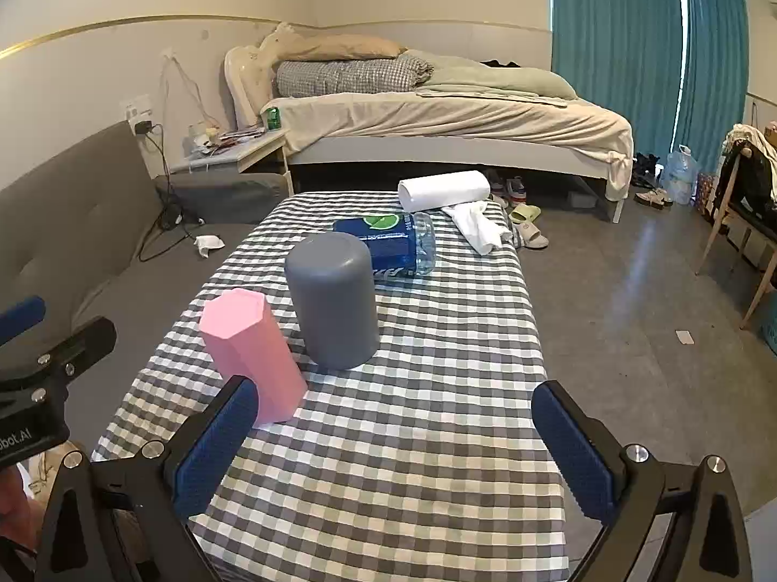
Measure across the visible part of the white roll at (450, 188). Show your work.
Actual size: about 14.8 cm
Opposite edges: (398, 197), (488, 183)
Size in pixels = sqrt((488 - 398)^2 + (197 - 183)^2) = 91 px
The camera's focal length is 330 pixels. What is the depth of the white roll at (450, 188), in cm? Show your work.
Distance = focal length * actual size / size in pixels = 330 * 14.8 / 91 = 53.7 cm
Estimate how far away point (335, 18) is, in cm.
230.3
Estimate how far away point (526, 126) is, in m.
1.383
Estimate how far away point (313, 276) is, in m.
0.231
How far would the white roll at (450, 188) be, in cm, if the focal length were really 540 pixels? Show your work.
Distance = focal length * actual size / size in pixels = 540 * 14.8 / 91 = 87.8 cm
